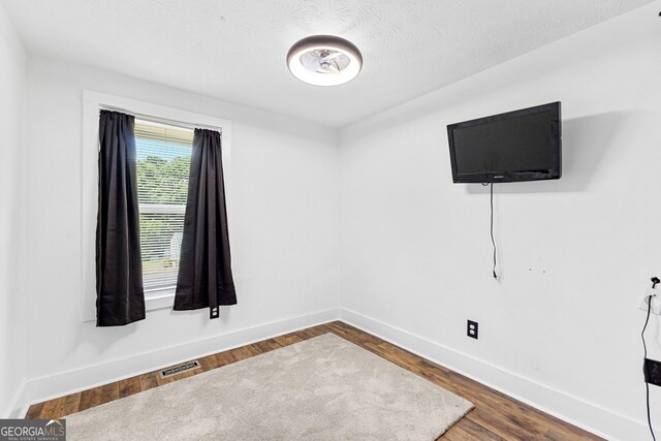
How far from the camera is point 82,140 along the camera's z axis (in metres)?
2.20

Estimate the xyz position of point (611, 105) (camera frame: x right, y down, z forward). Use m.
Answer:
(1.60, -0.65, 1.73)

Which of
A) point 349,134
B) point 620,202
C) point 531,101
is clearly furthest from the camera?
point 349,134

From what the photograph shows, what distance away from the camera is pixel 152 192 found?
2.56m

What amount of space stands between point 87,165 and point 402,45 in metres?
2.35

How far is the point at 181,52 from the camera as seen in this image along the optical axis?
2029 millimetres

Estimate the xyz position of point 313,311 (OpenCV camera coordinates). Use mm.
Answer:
(-197, 1049, 3512)

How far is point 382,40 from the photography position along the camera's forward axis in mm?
1888

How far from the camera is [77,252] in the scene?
219 centimetres

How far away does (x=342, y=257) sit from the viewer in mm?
3734

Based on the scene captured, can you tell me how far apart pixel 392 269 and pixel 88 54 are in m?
2.97

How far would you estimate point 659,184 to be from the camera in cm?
158

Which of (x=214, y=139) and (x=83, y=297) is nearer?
(x=83, y=297)

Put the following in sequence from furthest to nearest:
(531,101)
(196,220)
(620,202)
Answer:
1. (196,220)
2. (531,101)
3. (620,202)

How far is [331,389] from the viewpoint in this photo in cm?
219

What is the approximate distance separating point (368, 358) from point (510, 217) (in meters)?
1.64

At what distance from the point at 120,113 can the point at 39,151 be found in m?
0.57

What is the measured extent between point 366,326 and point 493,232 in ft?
5.67

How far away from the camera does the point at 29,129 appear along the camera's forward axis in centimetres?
204

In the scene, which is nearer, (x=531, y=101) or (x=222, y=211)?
(x=531, y=101)

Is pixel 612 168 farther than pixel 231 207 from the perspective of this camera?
No

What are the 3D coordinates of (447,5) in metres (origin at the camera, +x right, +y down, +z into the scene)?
(0.61, -1.13, 1.59)

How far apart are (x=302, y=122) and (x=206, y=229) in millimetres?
1594
